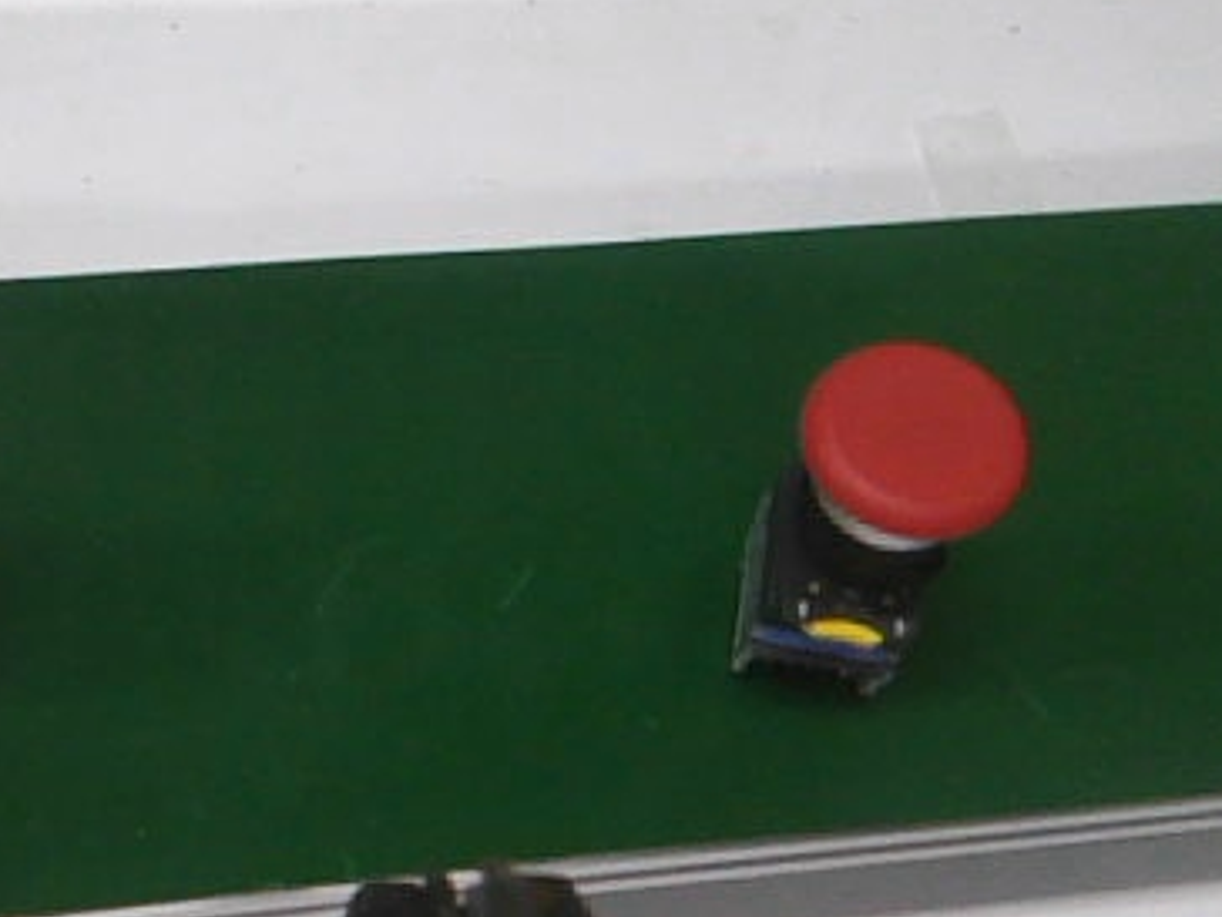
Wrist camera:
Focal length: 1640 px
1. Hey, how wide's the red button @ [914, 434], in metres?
Approx. 0.03 metres.
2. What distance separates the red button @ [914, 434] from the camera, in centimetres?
Approx. 26 centimetres.
